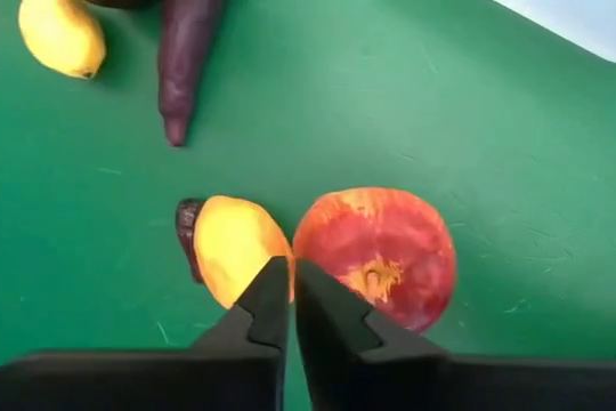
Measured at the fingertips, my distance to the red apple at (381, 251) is 0.056m.
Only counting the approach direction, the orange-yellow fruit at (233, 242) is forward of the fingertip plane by 0.087m.
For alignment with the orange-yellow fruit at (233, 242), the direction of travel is left.
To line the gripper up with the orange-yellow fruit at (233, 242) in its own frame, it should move 0.025m left and 0.033m down.
